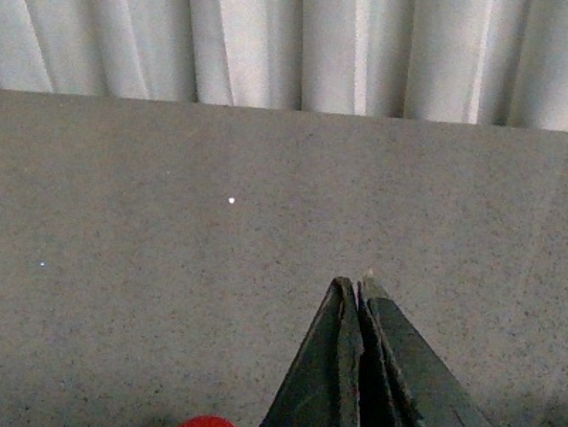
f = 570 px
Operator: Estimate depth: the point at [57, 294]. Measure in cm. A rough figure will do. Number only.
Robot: 44
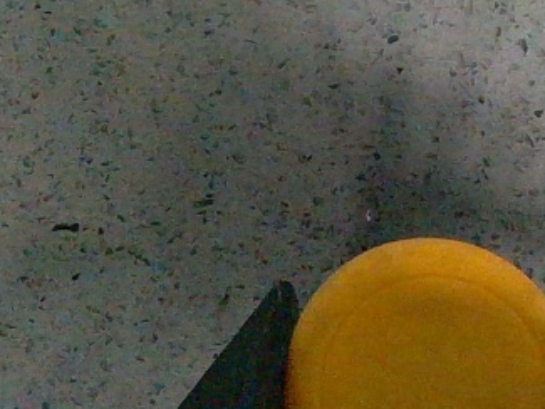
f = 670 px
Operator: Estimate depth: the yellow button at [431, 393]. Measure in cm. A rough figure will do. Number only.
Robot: 8
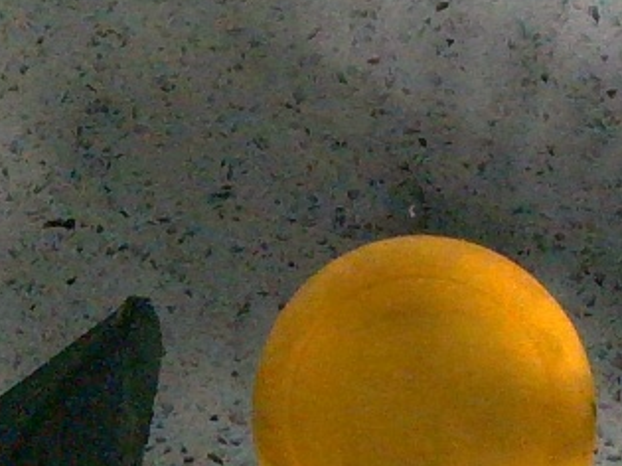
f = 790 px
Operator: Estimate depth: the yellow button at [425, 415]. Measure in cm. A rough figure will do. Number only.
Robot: 9
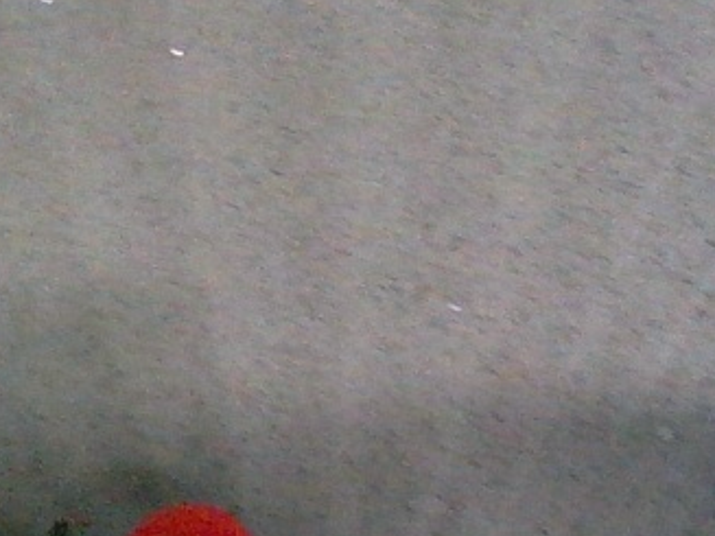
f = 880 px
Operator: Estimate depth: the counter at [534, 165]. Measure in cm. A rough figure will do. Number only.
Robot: 39
